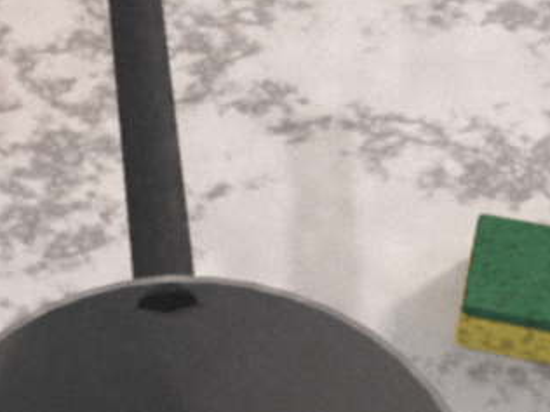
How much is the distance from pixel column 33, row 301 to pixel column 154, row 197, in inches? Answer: 4.8
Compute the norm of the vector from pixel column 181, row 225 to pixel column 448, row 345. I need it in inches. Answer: 6.0
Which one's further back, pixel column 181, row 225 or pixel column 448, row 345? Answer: pixel column 448, row 345
